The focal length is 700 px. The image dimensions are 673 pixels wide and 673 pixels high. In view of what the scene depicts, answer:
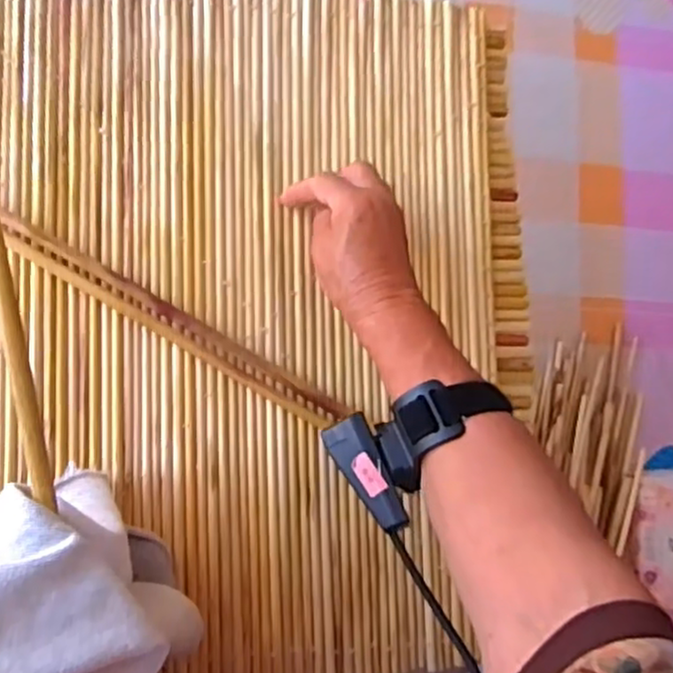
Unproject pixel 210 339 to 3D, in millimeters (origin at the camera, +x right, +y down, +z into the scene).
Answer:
(-94, 2, 482)

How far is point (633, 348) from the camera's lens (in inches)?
35.39

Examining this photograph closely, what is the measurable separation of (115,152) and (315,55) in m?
0.170

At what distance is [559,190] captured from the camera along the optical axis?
930 millimetres

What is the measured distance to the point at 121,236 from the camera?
46.9cm

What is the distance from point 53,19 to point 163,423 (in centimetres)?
29.1

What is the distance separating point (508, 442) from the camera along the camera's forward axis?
378mm

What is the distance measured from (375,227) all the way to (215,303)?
0.123 meters

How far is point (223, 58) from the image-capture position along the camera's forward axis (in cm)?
51.1

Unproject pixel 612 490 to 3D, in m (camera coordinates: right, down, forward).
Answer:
(0.292, 0.175, 0.854)

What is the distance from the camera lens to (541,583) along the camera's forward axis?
1.090 ft

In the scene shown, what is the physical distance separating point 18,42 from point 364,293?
0.961 feet

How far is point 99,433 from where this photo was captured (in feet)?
1.466

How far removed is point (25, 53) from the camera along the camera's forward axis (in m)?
0.455

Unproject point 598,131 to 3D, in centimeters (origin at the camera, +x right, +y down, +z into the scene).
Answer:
(30.0, -24.7, 93.6)

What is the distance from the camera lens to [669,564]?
82.8 centimetres

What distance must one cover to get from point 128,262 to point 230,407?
0.123 meters

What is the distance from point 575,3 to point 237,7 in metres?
0.595
